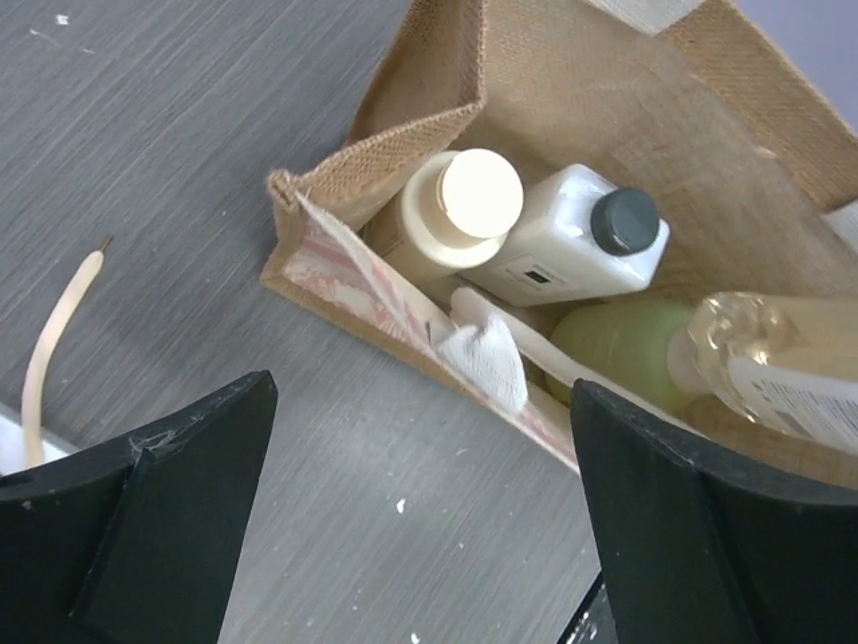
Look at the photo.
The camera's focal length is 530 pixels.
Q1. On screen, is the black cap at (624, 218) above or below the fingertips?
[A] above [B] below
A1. [A] above

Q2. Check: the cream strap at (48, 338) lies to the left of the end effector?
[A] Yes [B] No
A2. [A] Yes

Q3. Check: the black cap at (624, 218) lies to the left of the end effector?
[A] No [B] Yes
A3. [A] No

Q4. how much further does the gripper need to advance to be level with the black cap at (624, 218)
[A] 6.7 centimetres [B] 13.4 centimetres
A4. [B] 13.4 centimetres

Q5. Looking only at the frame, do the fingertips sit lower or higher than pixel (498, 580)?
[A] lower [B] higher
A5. [B] higher

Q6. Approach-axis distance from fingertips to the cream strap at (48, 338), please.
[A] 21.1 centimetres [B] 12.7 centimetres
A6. [B] 12.7 centimetres

